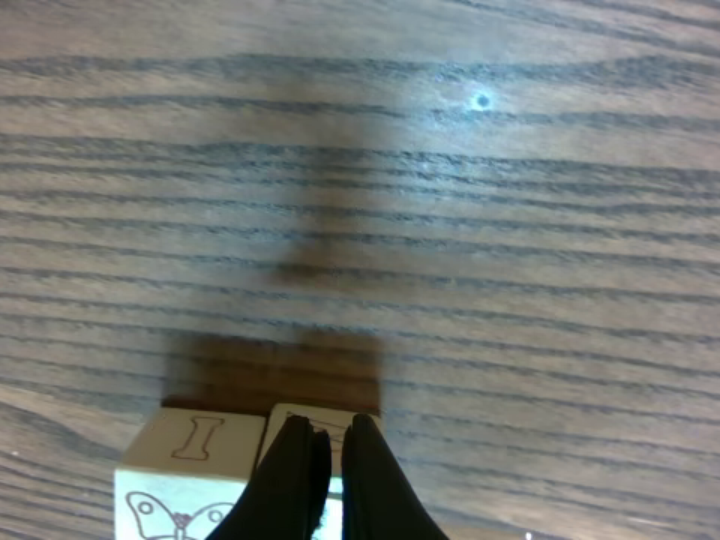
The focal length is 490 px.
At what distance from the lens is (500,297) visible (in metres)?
0.13

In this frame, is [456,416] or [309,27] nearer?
[309,27]

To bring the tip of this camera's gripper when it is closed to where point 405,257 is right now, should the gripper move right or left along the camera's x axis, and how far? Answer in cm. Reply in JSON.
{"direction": "right", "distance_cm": 2.1}

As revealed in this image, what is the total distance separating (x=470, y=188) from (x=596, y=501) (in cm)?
9.6

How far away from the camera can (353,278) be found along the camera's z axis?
127 millimetres

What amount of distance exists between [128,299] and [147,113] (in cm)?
4.8

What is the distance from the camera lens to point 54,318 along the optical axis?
0.12m

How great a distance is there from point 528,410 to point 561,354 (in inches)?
0.69

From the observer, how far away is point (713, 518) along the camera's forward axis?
0.14 meters

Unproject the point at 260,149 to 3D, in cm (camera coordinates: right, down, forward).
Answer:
(-2.5, -3.0, 12.0)

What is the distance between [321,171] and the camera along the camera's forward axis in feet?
0.40

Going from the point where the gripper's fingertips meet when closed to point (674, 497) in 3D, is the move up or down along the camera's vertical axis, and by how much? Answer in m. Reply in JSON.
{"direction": "down", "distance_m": 0.029}

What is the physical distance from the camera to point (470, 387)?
13.4 cm

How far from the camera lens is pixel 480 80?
4.69 inches

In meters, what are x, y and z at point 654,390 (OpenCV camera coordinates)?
(0.078, 0.032, 0.136)

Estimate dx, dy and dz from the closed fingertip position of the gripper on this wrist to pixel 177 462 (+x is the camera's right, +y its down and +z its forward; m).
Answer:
(-0.032, 0.011, 0.014)

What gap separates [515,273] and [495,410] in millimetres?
38

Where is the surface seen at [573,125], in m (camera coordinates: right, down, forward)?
(0.051, -0.035, 0.122)

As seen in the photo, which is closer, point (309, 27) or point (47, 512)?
point (309, 27)

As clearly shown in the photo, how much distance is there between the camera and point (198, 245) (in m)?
0.12

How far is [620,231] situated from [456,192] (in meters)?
0.04

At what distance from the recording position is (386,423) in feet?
0.44

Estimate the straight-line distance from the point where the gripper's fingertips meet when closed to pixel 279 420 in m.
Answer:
0.04

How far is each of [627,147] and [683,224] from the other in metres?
0.02
